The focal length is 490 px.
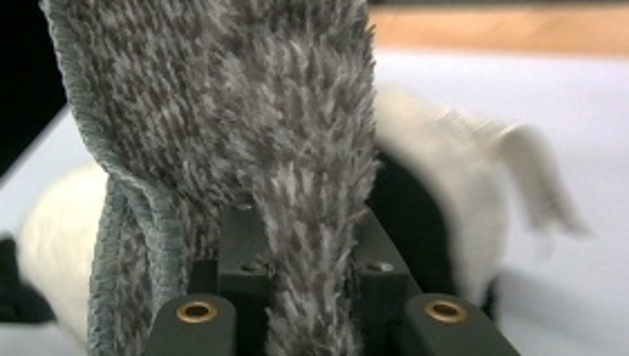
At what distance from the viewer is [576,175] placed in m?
0.28

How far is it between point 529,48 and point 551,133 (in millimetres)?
100

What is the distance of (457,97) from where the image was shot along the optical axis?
34.2cm

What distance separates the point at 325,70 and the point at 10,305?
0.22 m

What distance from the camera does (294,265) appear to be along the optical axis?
0.268 ft

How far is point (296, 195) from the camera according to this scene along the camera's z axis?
8.7cm

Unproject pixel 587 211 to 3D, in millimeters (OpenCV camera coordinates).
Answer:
(136, 18, 264)

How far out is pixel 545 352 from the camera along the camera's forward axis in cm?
22.8

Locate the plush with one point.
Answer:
[57, 240]

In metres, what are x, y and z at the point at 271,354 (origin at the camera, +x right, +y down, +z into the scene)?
(-0.007, 0.029, 0.077)

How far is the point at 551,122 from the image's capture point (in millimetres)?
305

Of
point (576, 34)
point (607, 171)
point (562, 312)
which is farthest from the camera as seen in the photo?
point (576, 34)

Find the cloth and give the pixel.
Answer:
[249,72]

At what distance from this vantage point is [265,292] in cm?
7.8

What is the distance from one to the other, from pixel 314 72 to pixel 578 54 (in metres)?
0.32

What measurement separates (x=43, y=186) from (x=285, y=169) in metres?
0.46

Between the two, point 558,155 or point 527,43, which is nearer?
point 558,155

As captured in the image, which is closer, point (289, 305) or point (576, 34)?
point (289, 305)

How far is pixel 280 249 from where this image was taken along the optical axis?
8.4 cm
